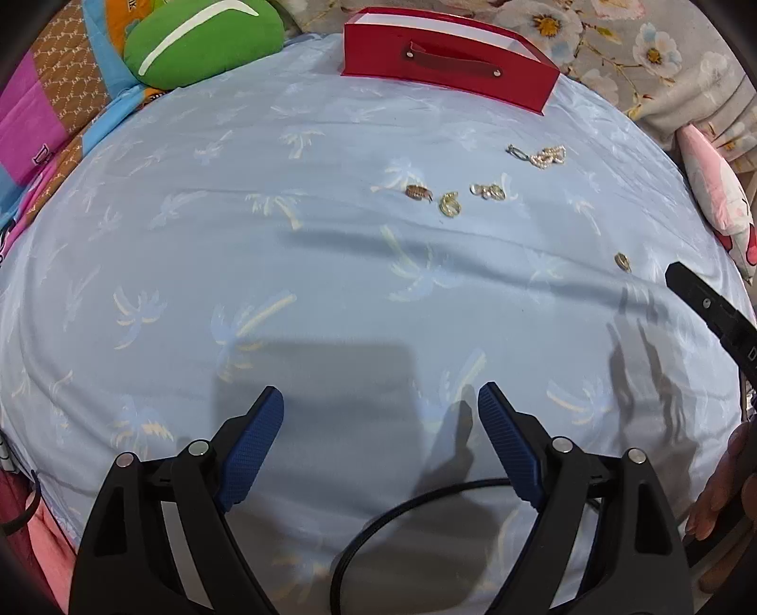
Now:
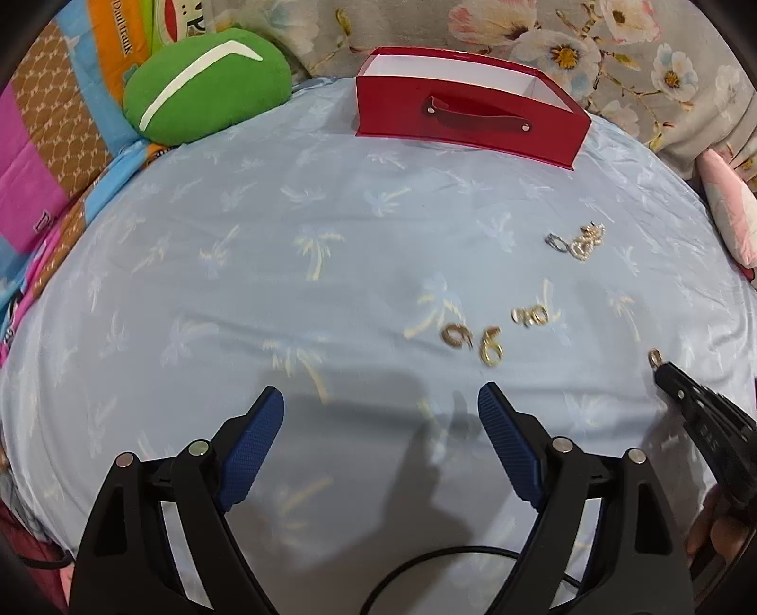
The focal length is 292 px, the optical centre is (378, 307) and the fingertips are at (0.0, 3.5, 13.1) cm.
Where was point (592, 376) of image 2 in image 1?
[552, 245]
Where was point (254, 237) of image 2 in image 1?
[245, 137]
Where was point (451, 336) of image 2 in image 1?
[413, 193]
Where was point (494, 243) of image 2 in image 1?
[456, 144]
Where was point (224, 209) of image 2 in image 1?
[218, 123]
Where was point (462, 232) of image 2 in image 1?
[429, 135]
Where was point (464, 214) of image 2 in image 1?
[432, 125]
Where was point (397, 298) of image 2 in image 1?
[366, 170]
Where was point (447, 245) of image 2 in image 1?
[414, 142]
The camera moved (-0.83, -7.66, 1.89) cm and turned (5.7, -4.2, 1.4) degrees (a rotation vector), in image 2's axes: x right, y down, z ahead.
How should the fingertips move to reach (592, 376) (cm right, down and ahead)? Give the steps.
Match in image 1: (552, 245)
Lens distortion: too large to triangulate
Depth by eye ~ 15.4 cm
Right of the camera ~ 14.4 cm
Down from the camera ~ 4.7 cm
From the fingertips = (right, down, depth) - fingertips = (14.4, 4.7, 15.4) - (0.0, 3.5, 13.1) = (14.4, 1.2, 2.3) cm
Would the fingertips close on that exact spot? no
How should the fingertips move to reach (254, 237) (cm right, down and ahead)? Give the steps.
Match in image 1: (245, 137)
Lens distortion: too large to triangulate
Depth by eye ~ 22.6 cm
Right of the camera ~ -10.5 cm
Down from the camera ~ -5.9 cm
From the fingertips = (right, down, depth) - fingertips = (-10.5, -5.9, 22.6) - (0.0, 3.5, 13.1) = (-10.5, -9.4, 9.5) cm
Would the fingertips close on that exact spot? no
